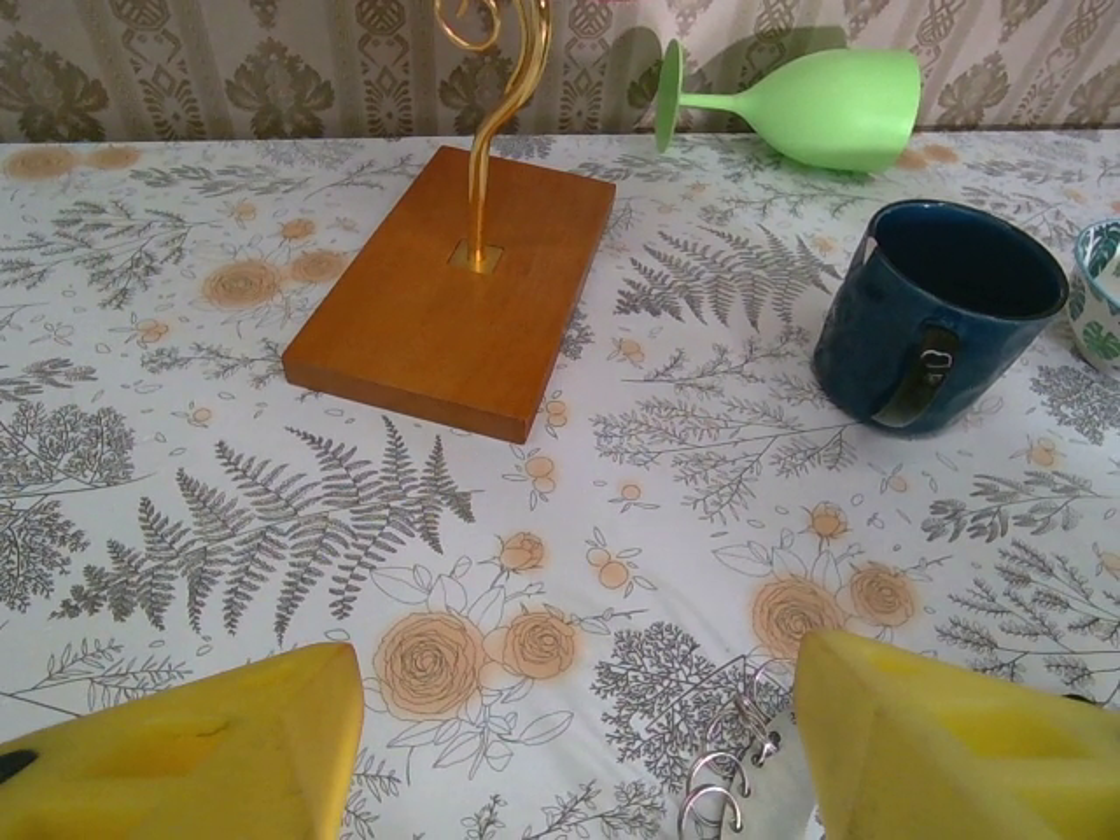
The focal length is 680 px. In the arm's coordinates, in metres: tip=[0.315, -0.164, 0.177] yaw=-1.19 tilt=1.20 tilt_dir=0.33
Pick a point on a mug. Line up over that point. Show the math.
Mug: pixel (931, 315)
Spot straight below the gripper: below the picture
Error right in the picture: about 0.163 m
Error up in the picture: about 0.188 m
Picture right, in the arm's axes = (cos(yaw), sin(yaw)) = (cos(-1.19), sin(-1.19)) = (0.372, -0.928)
Picture up, in the arm's axes = (-sin(yaw), cos(yaw)) = (0.928, 0.372)
Move = error right * picture right + error up * picture up = 0.163 * (0.372, -0.928) + 0.188 * (0.928, 0.372) = (0.235, -0.081) m
Target = tip + move = (0.315, -0.164) + (0.235, -0.081) = (0.550, -0.245) m
Distance to move = sqrt(0.235^2 + (-0.081)^2) = 0.249 m
Already lined up (within 0.02 m)? 0.249 >= 0.02, so no
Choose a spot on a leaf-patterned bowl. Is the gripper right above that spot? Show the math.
Leaf-patterned bowl: pixel (1094, 284)
Spot straight below the gripper: below the picture
Error right in the picture: about 0.296 m
Error up in the picture: about 0.262 m
Picture right, in the arm's axes = (cos(yaw), sin(yaw)) = (cos(-1.19), sin(-1.19)) = (0.372, -0.928)
Picture up, in the arm's axes = (-sin(yaw), cos(yaw)) = (0.928, 0.372)
Move = error right * picture right + error up * picture up = 0.296 * (0.372, -0.928) + 0.262 * (0.928, 0.372) = (0.353, -0.177) m
Target = tip + move = (0.315, -0.164) + (0.353, -0.177) = (0.668, -0.341) m
Distance to move = sqrt(0.353^2 + (-0.177)^2) = 0.395 m
Lined up (within 0.02 m)? 0.395 >= 0.02, so no
